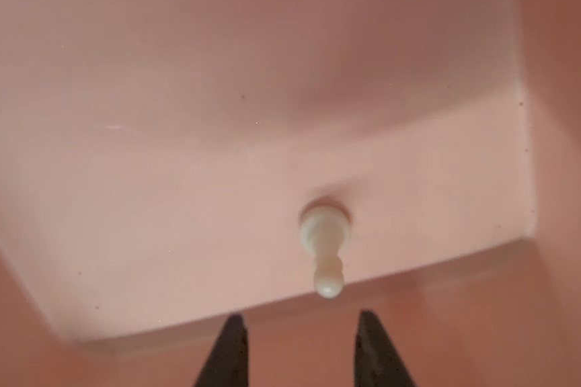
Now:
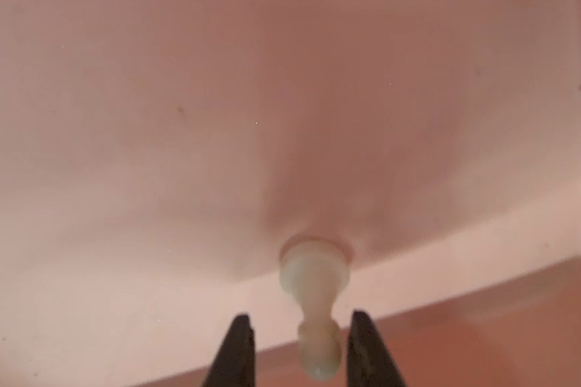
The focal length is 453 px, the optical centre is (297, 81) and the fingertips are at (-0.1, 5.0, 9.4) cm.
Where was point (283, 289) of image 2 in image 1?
[301, 241]
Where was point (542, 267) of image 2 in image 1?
[497, 244]
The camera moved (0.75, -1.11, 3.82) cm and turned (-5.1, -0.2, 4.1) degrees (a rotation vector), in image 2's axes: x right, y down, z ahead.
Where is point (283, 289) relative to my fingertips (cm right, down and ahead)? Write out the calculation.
In image 1: (301, 241)
Lens distortion: small
Corrected for the turn = (301, 241) rotated by (5.1, 0.2, -4.1) degrees = (312, 196)
Disparity in y = 196 - 289 = -93 px
Pixels from centre = 196 - 81 = 115 px
Depth = (focal length × move down - pixels from centre × move ahead) / disparity = (453 × (-1.11) - 115 × 3.82) / (-93) = (-502.83 - 439.3) / (-93) = -942.13 / (-93) = 10.1 cm
Right of the camera ≈ -0.3 cm
Down from the camera ≈ 4.4 cm
Offset = (right, down, depth) - fingertips = (-0.3, 4.4, 10.1) - (-0.1, 5.0, 9.4) = (-0.2, -0.6, 0.7) cm
Between the fingers? maybe
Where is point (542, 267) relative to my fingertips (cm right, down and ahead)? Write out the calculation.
In image 1: (497, 244)
Lens distortion: small
Corrected for the turn = (497, 244) rotated by (5.1, 0.2, -4.1) degrees = (503, 186)
Disparity in y = 186 - 267 = -81 px
Pixels from centre = 186 - 81 = 105 px
Depth = (focal length × move down - pixels from centre × move ahead) / disparity = (453 × (-1.11) - 105 × 3.82) / (-81) = (-502.83 - 401.1) / (-81) = -903.93 / (-81) = 11.2 cm
Right of the camera ≈ 6.1 cm
Down from the camera ≈ 4.3 cm
Offset = (right, down, depth) - fingertips = (6.1, 4.3, 11.2) - (-0.1, 5.0, 9.4) = (6.2, -0.7, 1.8) cm
Between the fingers? no
